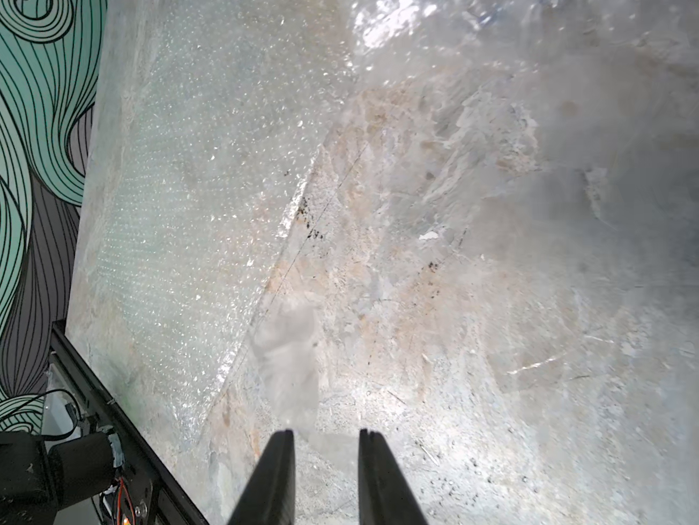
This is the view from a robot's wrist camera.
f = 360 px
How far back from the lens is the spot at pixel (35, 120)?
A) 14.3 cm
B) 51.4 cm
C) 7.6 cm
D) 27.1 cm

B) 51.4 cm

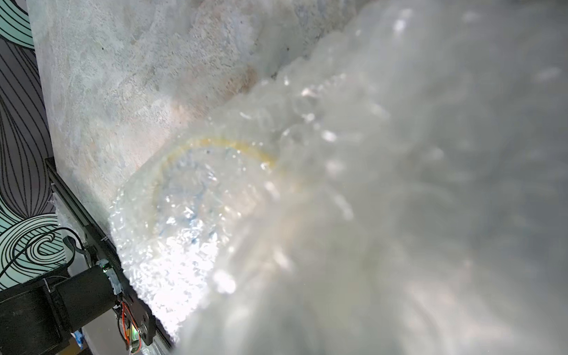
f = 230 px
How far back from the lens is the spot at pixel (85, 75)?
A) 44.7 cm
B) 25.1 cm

B) 25.1 cm

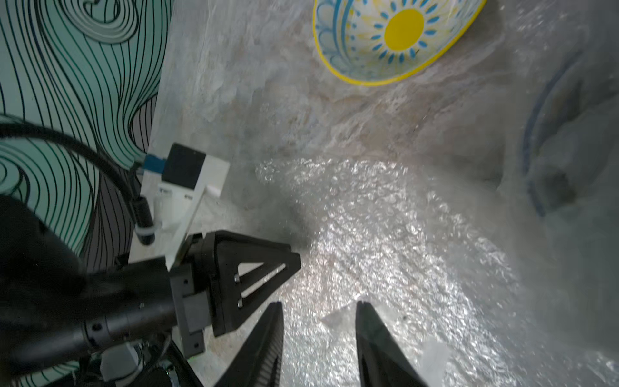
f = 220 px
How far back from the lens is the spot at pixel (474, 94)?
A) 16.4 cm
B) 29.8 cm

A) 16.4 cm

